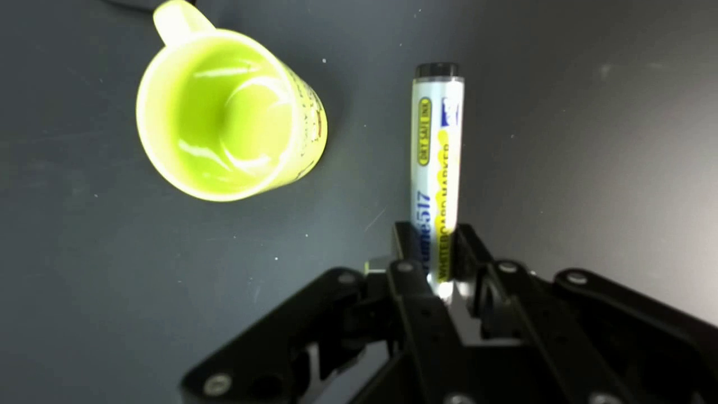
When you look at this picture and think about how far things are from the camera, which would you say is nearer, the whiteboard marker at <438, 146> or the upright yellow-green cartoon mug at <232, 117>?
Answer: It's the whiteboard marker.
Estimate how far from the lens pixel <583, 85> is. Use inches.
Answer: It's 11.2 in away.
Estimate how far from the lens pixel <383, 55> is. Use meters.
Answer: Maybe 0.293 m.
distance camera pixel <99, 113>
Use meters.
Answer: Close to 0.318 m.
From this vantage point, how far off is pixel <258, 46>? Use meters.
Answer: 0.203 m, roughly.
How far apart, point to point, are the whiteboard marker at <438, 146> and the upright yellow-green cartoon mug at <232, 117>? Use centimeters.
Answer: 19.4 cm
